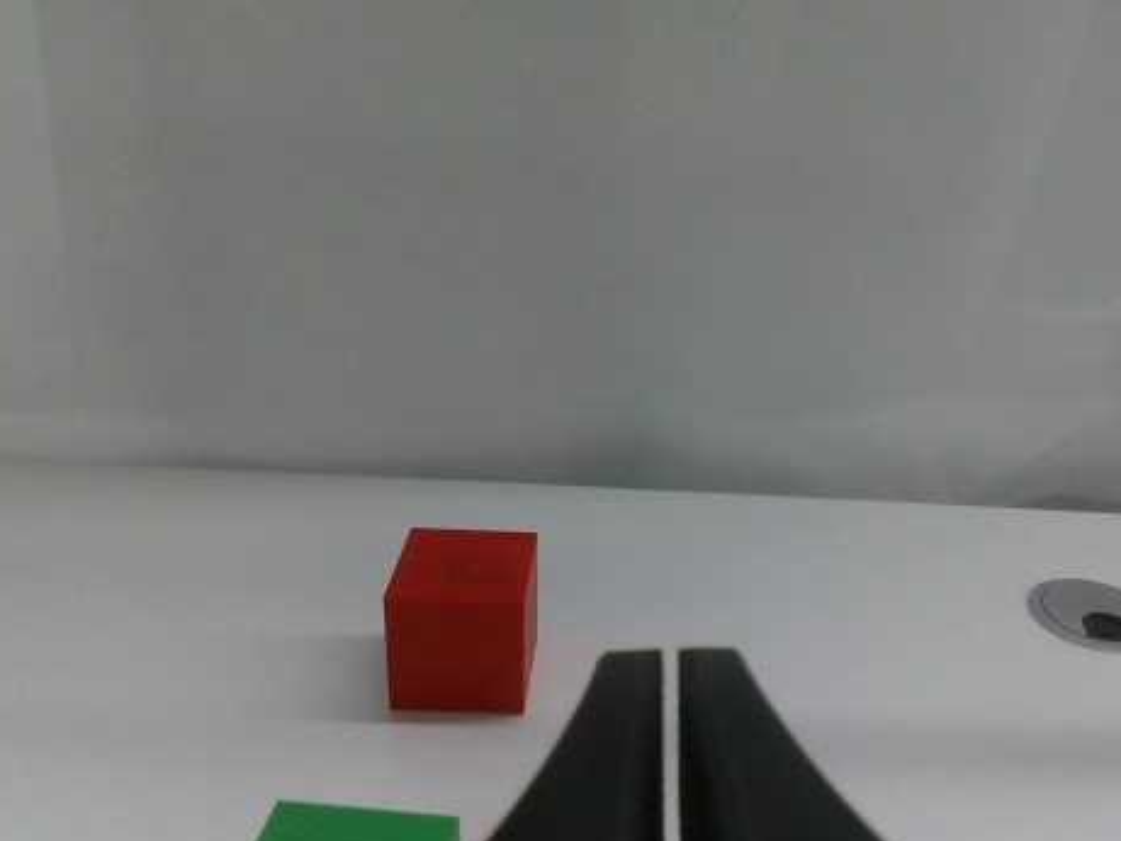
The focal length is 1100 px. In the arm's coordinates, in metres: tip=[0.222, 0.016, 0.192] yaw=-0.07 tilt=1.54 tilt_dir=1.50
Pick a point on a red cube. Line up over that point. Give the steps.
Red cube: at (465, 579)
Where the gripper would land: below the picture
Offset right in the picture ≈ -0.062 m
Offset up in the picture ≈ 0.255 m
Picture right, in the arm's axes = (cos(yaw), sin(yaw)) = (cos(-0.07), sin(-0.07)) = (0.998, -0.070)
Picture up, in the arm's axes = (-sin(yaw), cos(yaw)) = (0.070, 0.998)
Move = offset right * picture right + offset up * picture up = -0.062 * (0.998, -0.070) + 0.255 * (0.070, 0.998) = (-0.044, 0.259) m
New position = tip + move = (0.222, 0.016) + (-0.044, 0.259) = (0.178, 0.275) m
Distance to move = sqrt((-0.044)^2 + 0.259^2) = 0.263 m
Lined up to begin with (within 0.02 m)? 0.263 >= 0.02, so no
